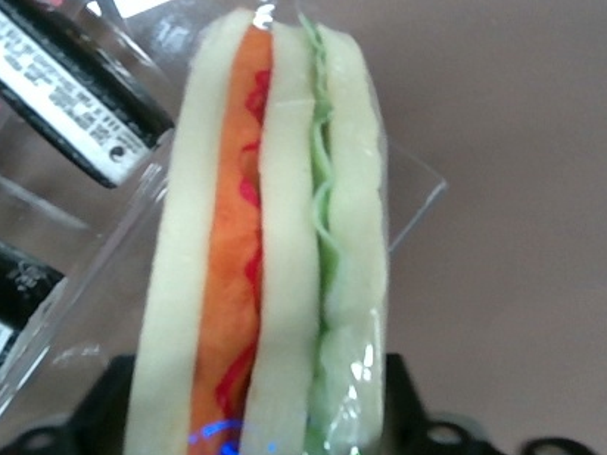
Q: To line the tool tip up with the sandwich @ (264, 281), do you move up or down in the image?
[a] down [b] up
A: [b]
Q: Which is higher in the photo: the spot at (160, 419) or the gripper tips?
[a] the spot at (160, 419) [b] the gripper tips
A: [b]
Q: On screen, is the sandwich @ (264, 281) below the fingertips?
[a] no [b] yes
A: [a]
